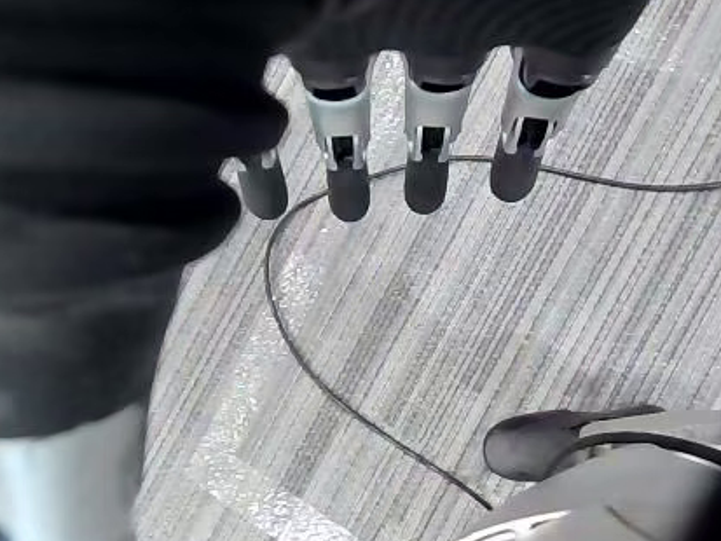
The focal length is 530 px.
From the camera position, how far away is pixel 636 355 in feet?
1.799

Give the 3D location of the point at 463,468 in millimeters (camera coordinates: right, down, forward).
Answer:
(109, 211, 559)

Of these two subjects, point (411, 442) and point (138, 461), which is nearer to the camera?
point (138, 461)

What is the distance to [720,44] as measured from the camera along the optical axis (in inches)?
22.93

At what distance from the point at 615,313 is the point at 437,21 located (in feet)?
1.794

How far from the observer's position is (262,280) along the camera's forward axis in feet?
2.116

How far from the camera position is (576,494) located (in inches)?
8.55

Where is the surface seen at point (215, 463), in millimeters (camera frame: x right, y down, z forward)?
(-174, 232, 617)

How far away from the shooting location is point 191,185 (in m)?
0.062

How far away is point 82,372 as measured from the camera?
6.3cm

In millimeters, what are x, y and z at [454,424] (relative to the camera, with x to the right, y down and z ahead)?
(101, 167, 569)

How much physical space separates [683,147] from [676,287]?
14.8 centimetres

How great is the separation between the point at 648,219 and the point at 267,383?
1.490ft

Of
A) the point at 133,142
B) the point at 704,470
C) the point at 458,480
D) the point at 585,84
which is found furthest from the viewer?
the point at 458,480

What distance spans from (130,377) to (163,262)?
1.7cm

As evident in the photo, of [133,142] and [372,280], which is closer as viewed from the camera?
[133,142]

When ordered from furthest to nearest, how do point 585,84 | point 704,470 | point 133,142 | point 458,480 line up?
1. point 458,480
2. point 704,470
3. point 585,84
4. point 133,142

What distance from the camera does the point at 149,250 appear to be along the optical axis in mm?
61

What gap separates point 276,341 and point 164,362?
0.503 feet

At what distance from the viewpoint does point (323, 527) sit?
0.578 meters

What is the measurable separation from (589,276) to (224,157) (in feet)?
1.867

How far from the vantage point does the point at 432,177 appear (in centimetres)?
16.7

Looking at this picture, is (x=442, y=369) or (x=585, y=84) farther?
(x=442, y=369)
